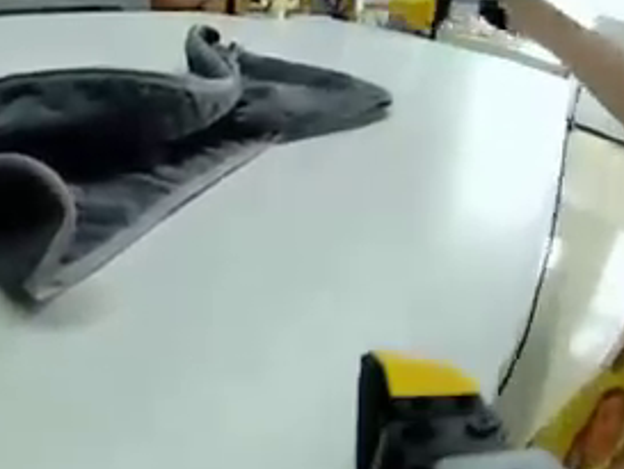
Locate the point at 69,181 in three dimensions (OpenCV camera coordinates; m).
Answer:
(-0.148, -0.030, 0.268)

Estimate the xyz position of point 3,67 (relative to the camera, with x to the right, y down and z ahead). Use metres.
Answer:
(-0.401, -0.217, 0.514)

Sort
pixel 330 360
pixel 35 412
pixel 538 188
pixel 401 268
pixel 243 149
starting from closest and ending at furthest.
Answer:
pixel 35 412 < pixel 330 360 < pixel 401 268 < pixel 243 149 < pixel 538 188

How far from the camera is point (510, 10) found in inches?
18.47

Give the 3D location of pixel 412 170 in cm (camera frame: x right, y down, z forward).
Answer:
(9.6, -5.5, 44.7)

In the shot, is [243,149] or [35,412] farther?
[243,149]

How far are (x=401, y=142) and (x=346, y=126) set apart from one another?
2.51 inches

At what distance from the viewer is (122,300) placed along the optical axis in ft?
0.677

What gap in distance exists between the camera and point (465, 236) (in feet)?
1.131

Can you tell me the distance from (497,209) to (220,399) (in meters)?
0.312

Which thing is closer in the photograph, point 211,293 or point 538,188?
point 211,293

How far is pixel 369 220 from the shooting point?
0.338 meters

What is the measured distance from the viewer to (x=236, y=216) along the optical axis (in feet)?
0.995

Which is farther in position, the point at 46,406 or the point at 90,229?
the point at 90,229

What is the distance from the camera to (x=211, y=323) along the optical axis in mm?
211

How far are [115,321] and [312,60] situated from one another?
79.2 centimetres

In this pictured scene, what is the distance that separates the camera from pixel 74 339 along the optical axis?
17.7 centimetres

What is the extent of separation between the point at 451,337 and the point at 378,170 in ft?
0.710

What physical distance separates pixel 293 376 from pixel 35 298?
11.8 cm

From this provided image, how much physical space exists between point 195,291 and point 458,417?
16.2 centimetres

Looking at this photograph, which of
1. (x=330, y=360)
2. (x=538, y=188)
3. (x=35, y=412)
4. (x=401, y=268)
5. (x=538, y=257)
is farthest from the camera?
(x=538, y=188)

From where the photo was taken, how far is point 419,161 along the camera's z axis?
476mm

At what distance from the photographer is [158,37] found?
0.902m
